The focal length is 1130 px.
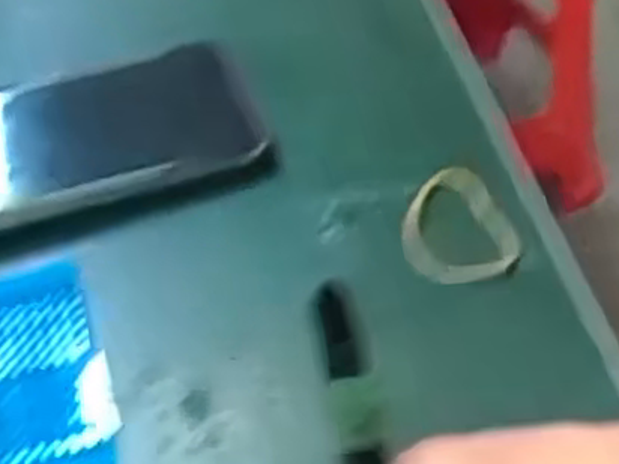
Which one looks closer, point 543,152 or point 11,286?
point 11,286

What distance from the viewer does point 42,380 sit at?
1.115 feet

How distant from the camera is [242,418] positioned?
0.33m

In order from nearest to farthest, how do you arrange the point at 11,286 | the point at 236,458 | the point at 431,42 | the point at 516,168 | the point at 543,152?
the point at 236,458 < the point at 11,286 < the point at 516,168 < the point at 431,42 < the point at 543,152

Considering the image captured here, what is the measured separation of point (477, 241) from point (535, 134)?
1.06 m

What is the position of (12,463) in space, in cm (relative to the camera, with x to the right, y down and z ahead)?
(-8.6, 6.7, 32.3)

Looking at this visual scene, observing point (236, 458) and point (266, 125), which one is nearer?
point (236, 458)

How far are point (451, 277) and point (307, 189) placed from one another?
6.2cm

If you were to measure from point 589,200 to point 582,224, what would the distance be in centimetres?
3.2

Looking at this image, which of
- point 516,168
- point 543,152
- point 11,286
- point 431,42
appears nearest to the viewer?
point 11,286

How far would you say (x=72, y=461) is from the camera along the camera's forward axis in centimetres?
32.3

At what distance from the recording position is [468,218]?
0.38 metres

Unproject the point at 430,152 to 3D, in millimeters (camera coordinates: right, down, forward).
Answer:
(43, -28, 405)

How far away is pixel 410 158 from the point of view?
405mm

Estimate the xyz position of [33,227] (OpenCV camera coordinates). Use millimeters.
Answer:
(-93, -2, 376)

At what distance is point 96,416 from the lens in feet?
1.08

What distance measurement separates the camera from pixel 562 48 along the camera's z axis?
132.3 centimetres

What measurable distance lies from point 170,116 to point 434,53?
0.11 meters

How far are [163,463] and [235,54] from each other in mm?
183

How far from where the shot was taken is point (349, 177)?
0.40 metres

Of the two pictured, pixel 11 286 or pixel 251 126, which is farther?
pixel 251 126

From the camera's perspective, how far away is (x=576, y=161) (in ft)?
4.72

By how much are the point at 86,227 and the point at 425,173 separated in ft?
0.39
